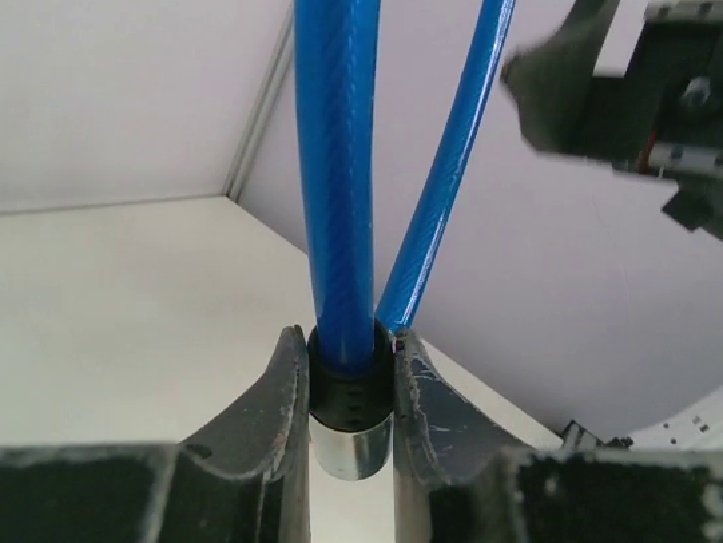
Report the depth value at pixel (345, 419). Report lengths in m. The camera is 0.126 meters from pixel (345, 419).
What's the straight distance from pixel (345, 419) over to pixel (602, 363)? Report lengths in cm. About 81.8 centimeters.
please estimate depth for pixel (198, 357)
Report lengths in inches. About 25.3 inches.
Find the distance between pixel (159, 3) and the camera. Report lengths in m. About 0.753 meters from the camera.
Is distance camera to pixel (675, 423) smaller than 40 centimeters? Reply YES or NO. NO.
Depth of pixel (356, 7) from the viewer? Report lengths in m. 0.081 meters or so.
